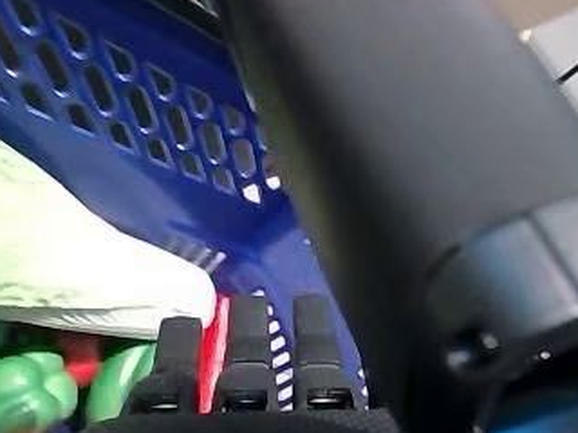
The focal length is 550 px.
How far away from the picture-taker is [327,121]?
62 millimetres

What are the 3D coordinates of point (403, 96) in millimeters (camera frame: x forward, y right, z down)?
(58, 12, -13)

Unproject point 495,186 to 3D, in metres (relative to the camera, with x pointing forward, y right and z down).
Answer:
(0.050, 0.019, -0.003)

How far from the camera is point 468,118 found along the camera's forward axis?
55mm

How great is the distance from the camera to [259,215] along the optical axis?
0.447 metres

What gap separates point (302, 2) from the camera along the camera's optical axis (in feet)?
0.230

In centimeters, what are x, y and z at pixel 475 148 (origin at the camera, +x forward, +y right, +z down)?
(5.3, 1.8, -0.6)

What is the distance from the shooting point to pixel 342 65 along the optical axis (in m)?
0.063

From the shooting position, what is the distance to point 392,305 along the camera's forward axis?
0.052 meters

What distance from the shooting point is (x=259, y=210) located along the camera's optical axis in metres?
0.443

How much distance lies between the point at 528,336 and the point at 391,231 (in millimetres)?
16

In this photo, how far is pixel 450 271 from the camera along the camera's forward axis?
0.049m

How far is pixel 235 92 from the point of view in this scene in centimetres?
37.6
